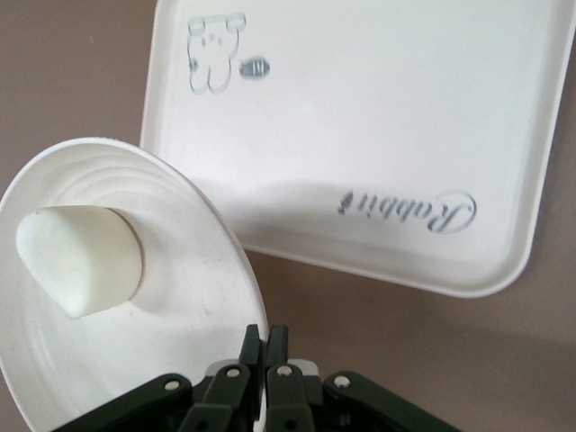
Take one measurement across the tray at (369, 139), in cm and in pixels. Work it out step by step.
True size ≈ 30.6 cm
Opposite edges: (144, 106), (548, 152)
Apparent size = √((548 - 144)² + (152 - 106)²) = 407 px
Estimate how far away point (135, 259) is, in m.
0.19
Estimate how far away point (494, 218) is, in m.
0.21
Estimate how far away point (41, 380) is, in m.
0.21
